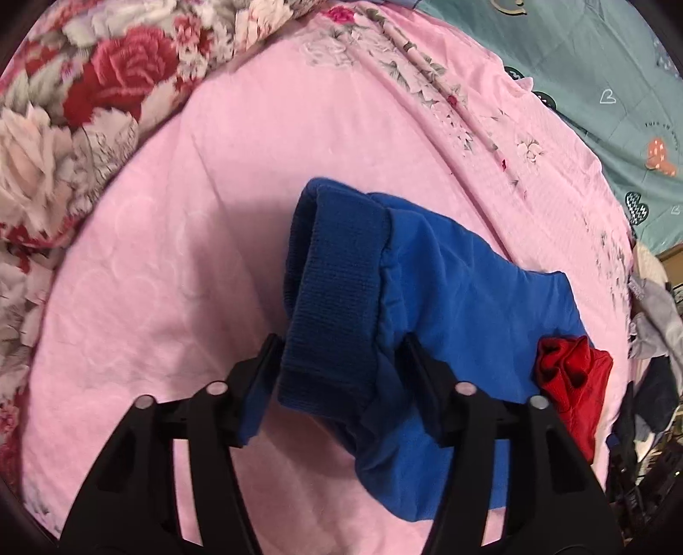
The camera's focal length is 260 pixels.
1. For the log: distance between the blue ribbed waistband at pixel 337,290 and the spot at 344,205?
roughly 36 mm
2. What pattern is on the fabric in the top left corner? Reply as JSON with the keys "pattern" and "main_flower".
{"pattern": "floral", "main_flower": "rose"}
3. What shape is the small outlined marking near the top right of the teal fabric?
A heart
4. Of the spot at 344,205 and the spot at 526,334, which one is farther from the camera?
the spot at 526,334
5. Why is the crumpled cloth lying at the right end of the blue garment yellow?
It isn't yellow; it's red.
